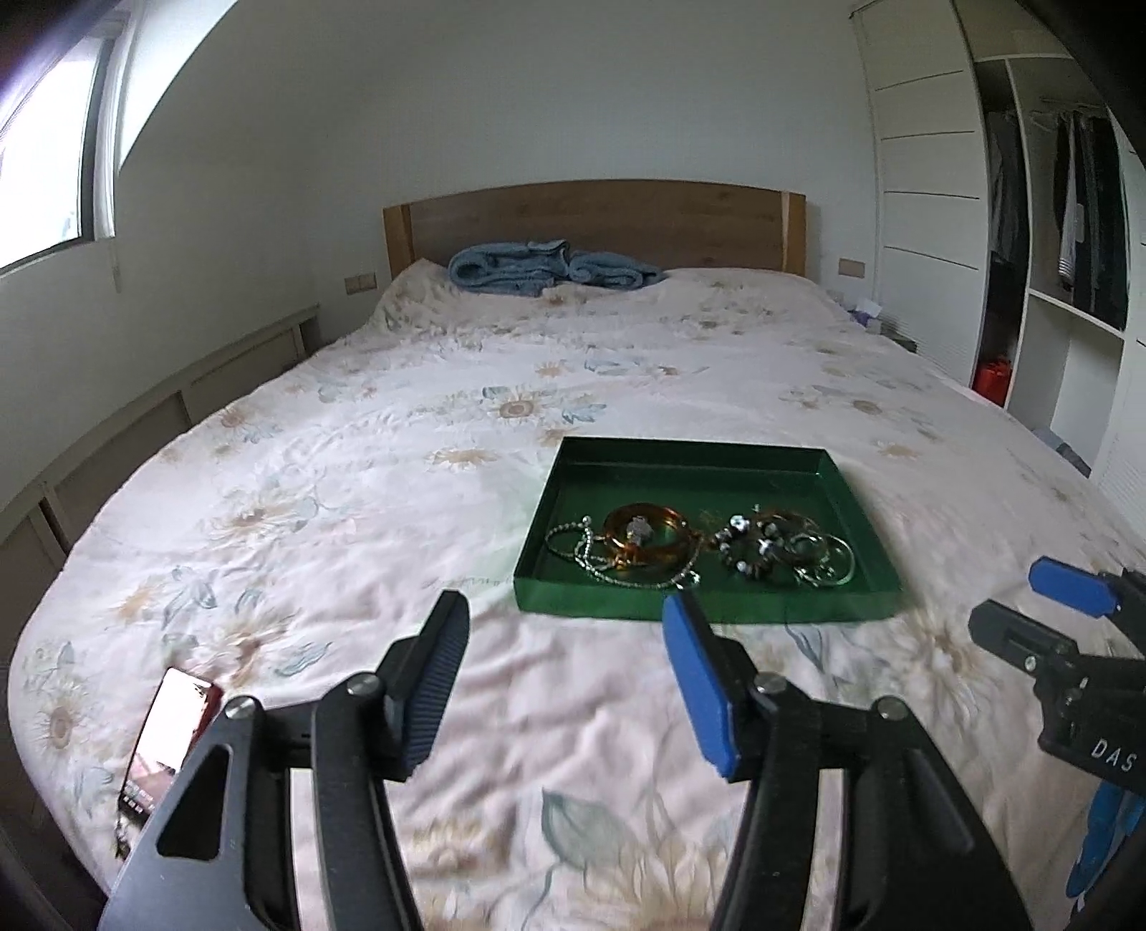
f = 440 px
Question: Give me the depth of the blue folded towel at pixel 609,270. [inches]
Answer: 55.4 inches.

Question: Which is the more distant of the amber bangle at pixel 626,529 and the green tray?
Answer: The green tray.

